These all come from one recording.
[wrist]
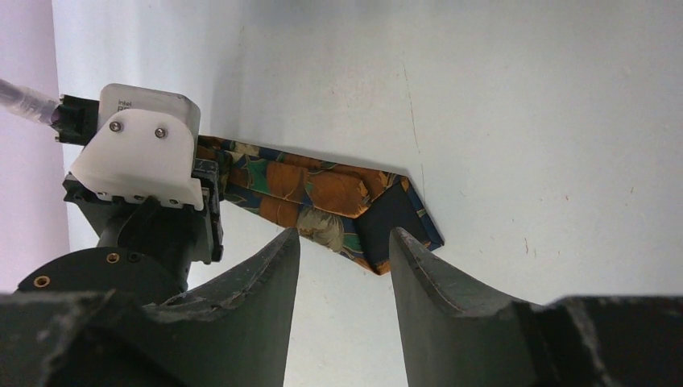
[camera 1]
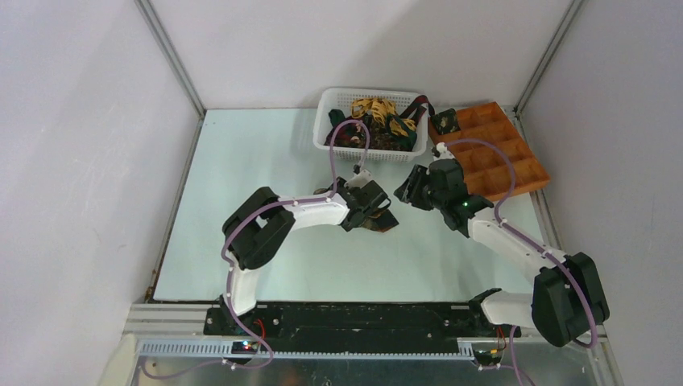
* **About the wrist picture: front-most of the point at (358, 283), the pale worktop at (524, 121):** The pale worktop at (524, 121)
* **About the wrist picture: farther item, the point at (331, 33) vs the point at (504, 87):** The point at (331, 33)
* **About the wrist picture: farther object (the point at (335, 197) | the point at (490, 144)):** The point at (335, 197)
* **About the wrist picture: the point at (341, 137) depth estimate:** 0.290 m
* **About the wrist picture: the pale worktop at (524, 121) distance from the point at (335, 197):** 0.146 m
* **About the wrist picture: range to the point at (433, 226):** 0.252 m
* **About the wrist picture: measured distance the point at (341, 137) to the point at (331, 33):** 0.087 m
